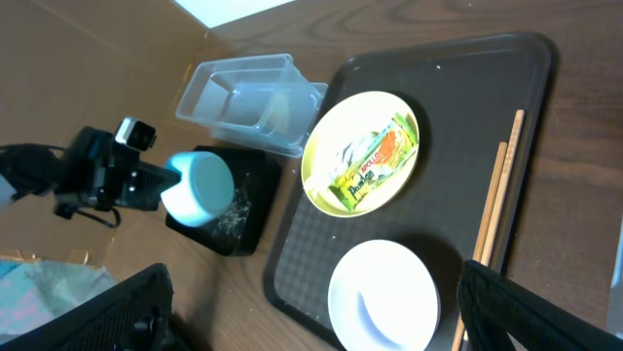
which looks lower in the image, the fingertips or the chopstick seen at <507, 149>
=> the fingertips
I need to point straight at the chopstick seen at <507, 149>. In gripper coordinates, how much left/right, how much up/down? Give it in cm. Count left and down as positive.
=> [-20, 4]
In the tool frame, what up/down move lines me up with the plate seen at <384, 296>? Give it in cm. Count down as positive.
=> 20
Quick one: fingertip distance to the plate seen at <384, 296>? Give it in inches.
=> 11
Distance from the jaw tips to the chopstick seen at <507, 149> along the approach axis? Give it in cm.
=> 23
